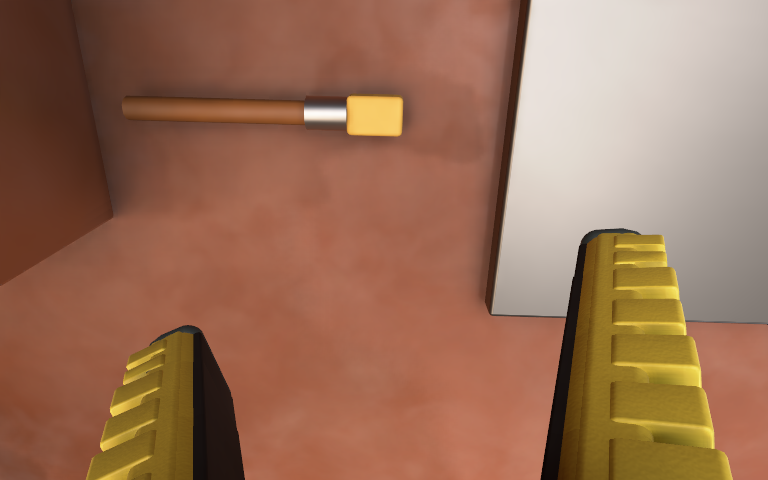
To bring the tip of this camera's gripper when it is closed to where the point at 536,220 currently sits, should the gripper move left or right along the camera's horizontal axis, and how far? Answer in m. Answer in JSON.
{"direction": "right", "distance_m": 0.065}

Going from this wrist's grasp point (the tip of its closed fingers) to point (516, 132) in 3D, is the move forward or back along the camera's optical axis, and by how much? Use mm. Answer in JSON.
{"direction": "forward", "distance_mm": 57}

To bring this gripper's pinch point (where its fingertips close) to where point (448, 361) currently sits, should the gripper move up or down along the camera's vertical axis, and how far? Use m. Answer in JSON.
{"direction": "down", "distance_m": 0.041}

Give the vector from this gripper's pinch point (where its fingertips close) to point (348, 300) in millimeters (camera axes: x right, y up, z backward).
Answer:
(-21, -7, -104)

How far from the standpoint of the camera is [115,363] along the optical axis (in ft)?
0.852

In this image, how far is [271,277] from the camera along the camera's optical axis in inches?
9.39

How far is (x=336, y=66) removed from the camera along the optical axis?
7.90 inches

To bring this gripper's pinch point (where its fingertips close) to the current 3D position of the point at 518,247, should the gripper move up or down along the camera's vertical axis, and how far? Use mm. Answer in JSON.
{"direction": "up", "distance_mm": 21}

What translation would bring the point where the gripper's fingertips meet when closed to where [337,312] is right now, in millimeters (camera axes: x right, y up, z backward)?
(-26, -13, -107)

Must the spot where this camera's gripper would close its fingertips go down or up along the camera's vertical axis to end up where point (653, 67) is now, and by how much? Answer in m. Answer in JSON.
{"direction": "up", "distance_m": 0.091}

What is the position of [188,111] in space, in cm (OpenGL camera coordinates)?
(-8.0, 5.3, -19.5)

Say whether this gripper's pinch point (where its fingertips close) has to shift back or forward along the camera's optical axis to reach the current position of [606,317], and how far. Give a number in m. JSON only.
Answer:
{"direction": "back", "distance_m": 0.048}

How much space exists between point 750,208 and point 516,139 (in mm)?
108

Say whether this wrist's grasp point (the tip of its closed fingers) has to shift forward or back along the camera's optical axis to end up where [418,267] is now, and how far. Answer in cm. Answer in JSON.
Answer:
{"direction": "forward", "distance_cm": 9.7}

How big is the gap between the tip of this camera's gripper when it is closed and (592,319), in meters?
0.061

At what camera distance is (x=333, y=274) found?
0.778 ft

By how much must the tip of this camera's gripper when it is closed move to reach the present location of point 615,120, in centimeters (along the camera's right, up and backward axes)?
(9.1, 7.2, -5.5)

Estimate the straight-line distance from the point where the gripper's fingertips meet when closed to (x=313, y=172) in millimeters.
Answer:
103

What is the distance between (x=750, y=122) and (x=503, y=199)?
10.2cm

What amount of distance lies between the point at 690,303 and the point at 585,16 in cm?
14.0
